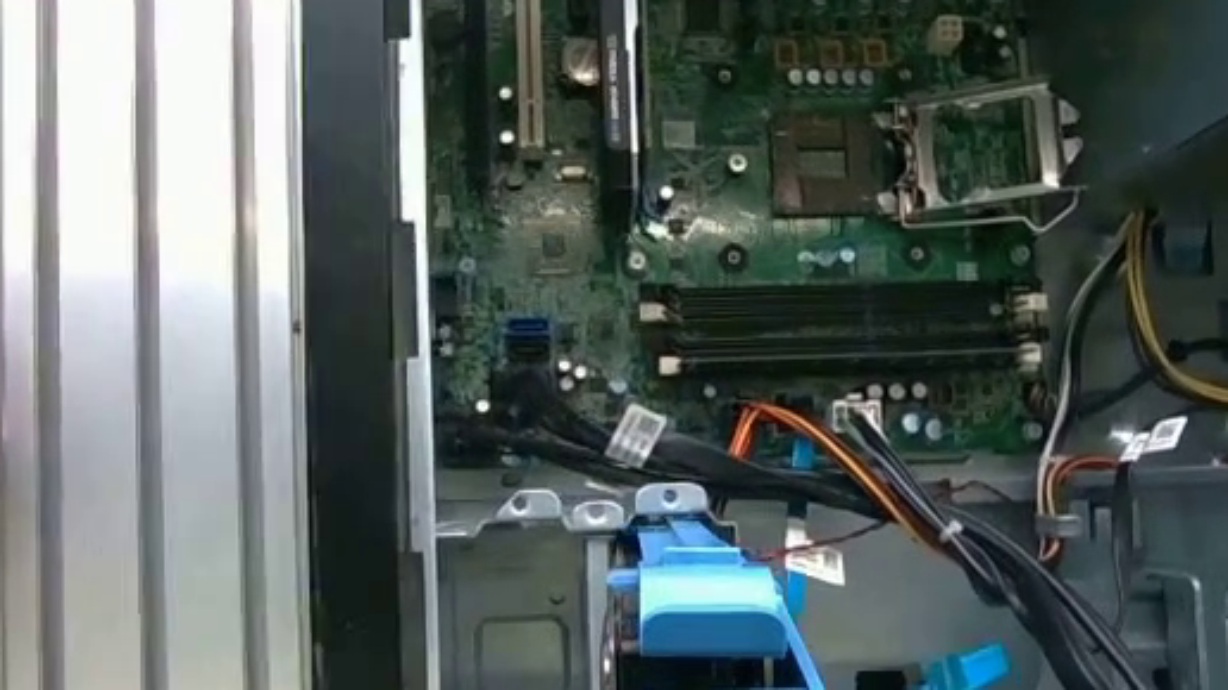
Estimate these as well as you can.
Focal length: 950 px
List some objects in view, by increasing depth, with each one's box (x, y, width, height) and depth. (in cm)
blue plastic latch: [638, 519, 150, 140], 12.0 cm
metal bracket: [436, 483, 273, 57], 22.6 cm
metal bracket: [881, 79, 202, 152], 37.8 cm

